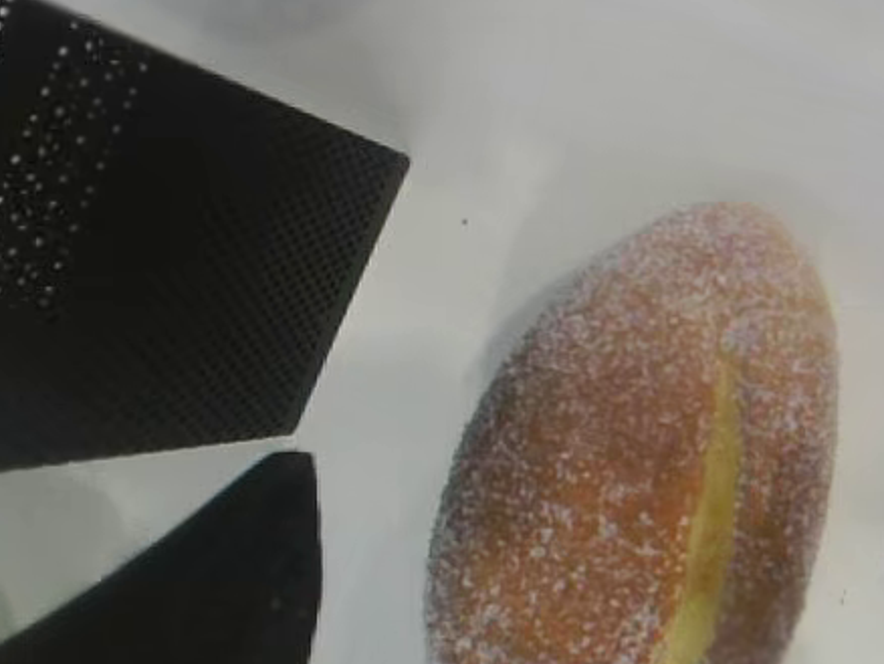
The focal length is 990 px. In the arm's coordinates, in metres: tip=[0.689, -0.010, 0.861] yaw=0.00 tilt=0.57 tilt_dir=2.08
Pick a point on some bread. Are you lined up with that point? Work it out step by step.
Bread: at (634, 491)
Spot straight below the gripper: (658, 494)
Error right in the image ≈ -0.004 m
Error up in the image ≈ 0.000 m
Image right, in the arm's axes = (cos(yaw), sin(yaw)) = (cos(0.00), sin(0.00)) = (1.000, 0.000)
Image up, in the arm's axes = (-sin(yaw), cos(yaw)) = (0.000, 1.000)
Move = error right · image right + error up · image up = -0.004 · (1.000, 0.000) + 0.000 · (0.000, 1.000) = (-0.004, 0.000) m
Target = tip + move = (0.689, -0.010) + (-0.004, 0.000) = (0.685, -0.010) m
Distance to move = √((-0.004)² + 0.000²) = 0.004 m
Lined up (within 0.02 m)? 0.004 < 0.02, so yes
